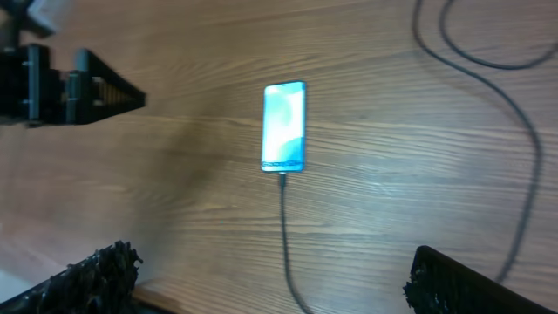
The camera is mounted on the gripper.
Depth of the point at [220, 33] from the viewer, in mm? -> approx. 597 mm
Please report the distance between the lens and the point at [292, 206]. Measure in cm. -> approx. 46.1 cm
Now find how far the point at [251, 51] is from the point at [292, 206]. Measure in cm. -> approx. 31.2 cm
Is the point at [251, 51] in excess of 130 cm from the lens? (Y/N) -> N
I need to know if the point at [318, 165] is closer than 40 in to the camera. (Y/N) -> Y
